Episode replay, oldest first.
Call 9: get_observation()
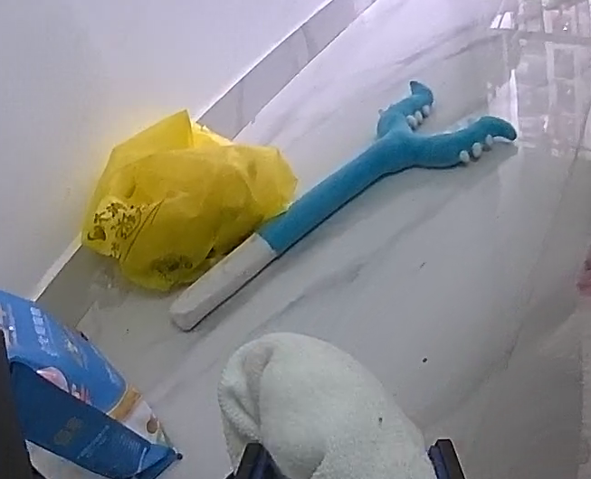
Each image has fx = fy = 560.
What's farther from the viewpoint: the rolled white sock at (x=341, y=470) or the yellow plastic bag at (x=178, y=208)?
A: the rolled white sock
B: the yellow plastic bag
B
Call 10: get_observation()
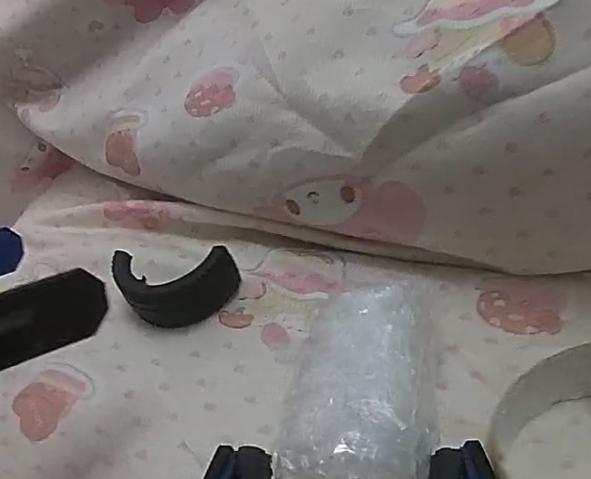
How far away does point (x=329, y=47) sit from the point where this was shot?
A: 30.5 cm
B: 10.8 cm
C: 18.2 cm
C
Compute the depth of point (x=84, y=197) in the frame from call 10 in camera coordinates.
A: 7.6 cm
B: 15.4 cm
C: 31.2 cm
C
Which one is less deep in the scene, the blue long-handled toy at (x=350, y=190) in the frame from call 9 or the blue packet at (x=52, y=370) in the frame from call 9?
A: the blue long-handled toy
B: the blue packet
B
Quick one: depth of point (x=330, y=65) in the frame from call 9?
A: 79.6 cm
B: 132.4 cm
B
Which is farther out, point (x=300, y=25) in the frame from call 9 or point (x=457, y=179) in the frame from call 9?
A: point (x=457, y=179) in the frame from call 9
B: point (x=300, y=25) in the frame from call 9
B
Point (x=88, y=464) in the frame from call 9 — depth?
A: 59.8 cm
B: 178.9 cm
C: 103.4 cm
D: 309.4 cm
A
